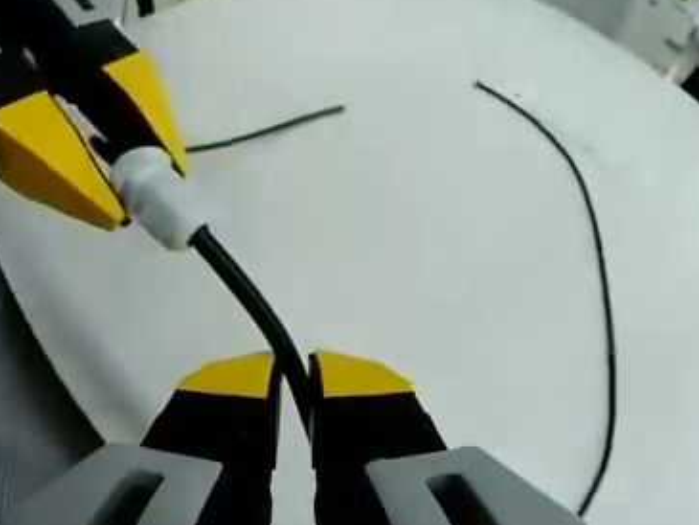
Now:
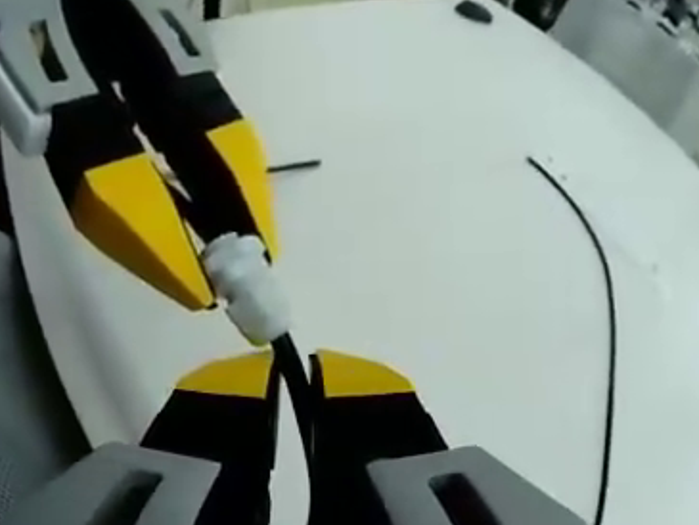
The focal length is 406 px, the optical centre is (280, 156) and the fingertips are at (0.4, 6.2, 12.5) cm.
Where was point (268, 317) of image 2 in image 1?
[177, 214]
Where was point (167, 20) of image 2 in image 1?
out of view
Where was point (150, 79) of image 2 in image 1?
[51, 36]
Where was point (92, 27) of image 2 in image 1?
out of view
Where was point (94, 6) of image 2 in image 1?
out of view
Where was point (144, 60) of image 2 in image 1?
[45, 22]
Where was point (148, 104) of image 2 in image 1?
[52, 58]
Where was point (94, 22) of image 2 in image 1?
out of view
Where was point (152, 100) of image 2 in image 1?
[55, 53]
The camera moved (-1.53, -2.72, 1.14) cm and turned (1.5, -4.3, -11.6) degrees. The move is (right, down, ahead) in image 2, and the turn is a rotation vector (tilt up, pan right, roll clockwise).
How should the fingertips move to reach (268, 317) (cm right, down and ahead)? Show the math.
Match in image 1: (177, 214)
Lens distortion: too large to triangulate
Estimated depth ≈ 10.5 cm
Right of the camera ≈ -0.3 cm
Down from the camera ≈ 4.4 cm
From the fingertips = (right, down, depth) - fingertips = (-0.3, 4.4, 10.5) - (0.4, 6.2, 12.5) = (-0.7, -1.8, -2.0) cm
If I closed now, would that point be between the fingertips? maybe
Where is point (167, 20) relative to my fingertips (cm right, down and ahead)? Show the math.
Match in image 1: out of view, so can't triangulate
Estimated depth ≈ 13.6 cm
Right of the camera ≈ -4.0 cm
Down from the camera ≈ -4.9 cm
From the fingertips = (right, down, depth) - fingertips = (-4.0, -4.9, 13.6) - (0.4, 6.2, 12.5) = (-4.4, -11.1, 1.1) cm
If I closed now, would that point be between the fingertips? no
